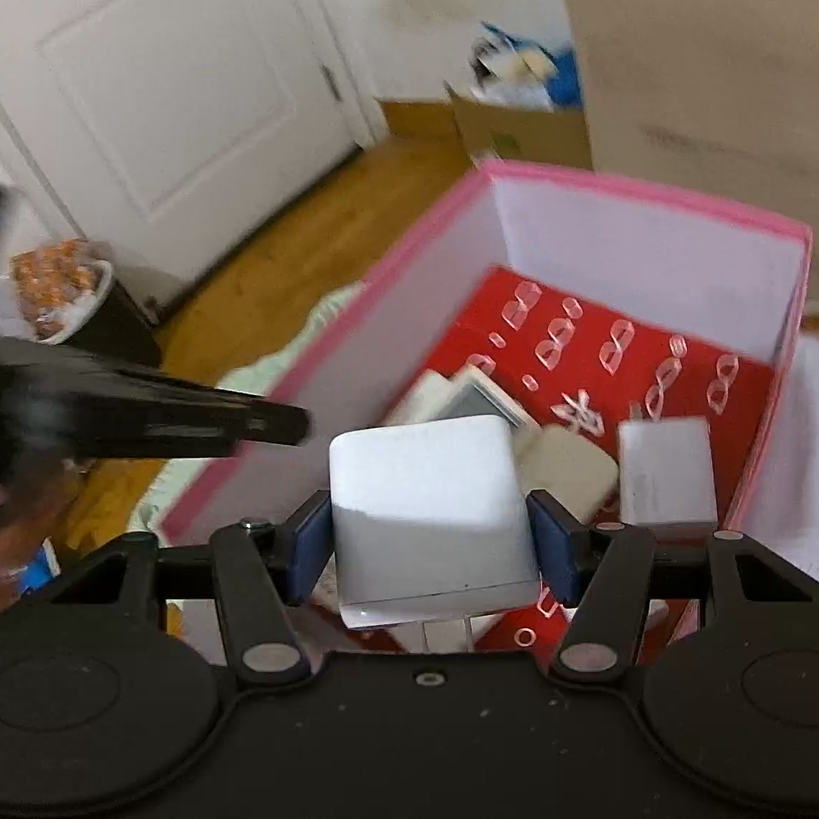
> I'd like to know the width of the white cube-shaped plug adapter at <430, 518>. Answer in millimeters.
46 millimeters
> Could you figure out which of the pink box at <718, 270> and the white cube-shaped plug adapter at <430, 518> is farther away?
The pink box
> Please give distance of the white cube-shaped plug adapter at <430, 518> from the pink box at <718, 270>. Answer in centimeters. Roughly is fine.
24 centimeters
